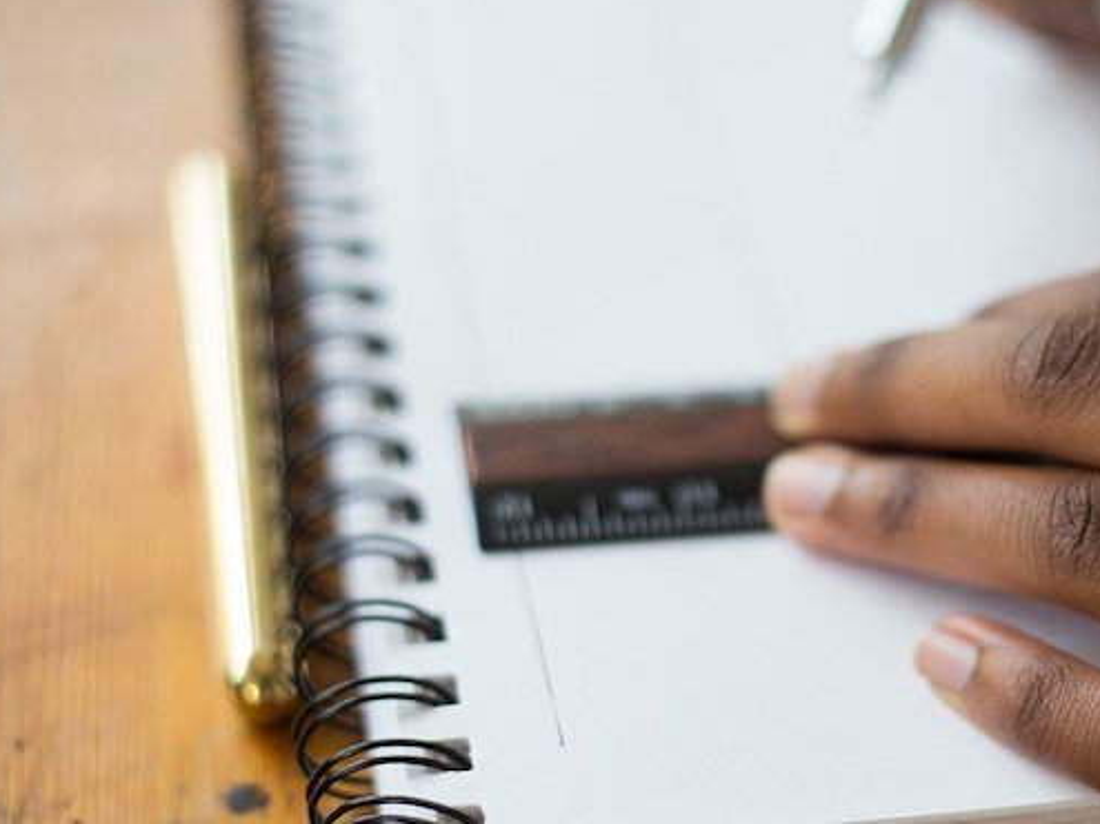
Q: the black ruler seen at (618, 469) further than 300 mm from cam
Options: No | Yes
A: Yes
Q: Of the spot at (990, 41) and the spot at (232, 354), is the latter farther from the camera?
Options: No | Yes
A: No
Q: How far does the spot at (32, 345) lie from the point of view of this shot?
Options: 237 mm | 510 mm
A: 510 mm
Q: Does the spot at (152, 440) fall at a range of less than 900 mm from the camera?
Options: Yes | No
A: Yes
